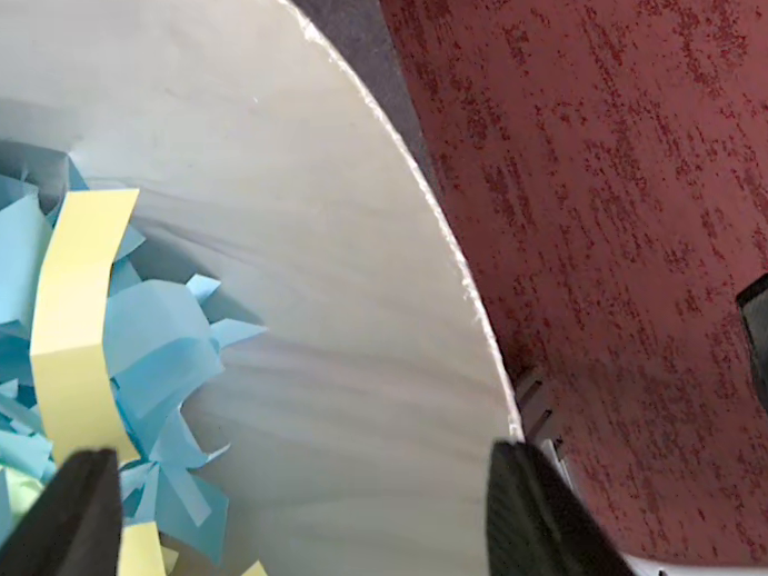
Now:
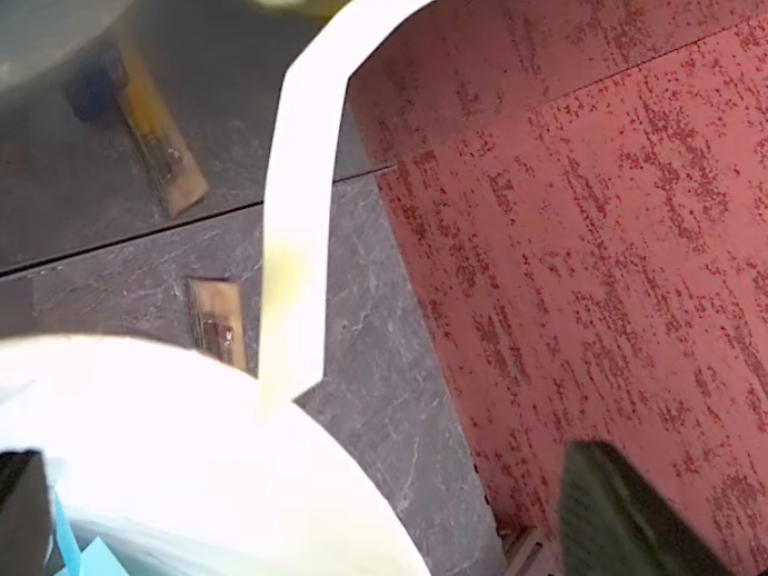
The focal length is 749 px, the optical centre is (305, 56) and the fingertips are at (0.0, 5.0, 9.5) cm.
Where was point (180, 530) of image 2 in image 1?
[191, 202]
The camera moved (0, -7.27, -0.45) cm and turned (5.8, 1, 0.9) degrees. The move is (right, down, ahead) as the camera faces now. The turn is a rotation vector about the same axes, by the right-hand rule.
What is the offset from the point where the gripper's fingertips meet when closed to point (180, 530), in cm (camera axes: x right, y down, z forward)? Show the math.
Match in image 1: (191, 202)
Lens distortion: small, but non-square pixels can throw off triangulation
Depth by eye: about 23.7 cm
Right of the camera: about -4.0 cm
Down from the camera: about 14.1 cm
From the fingertips = (right, down, depth) - fingertips = (-4.0, 14.1, 23.7) - (0.0, 5.0, 9.5) = (-4.0, 9.1, 14.2) cm
Between the fingers? no
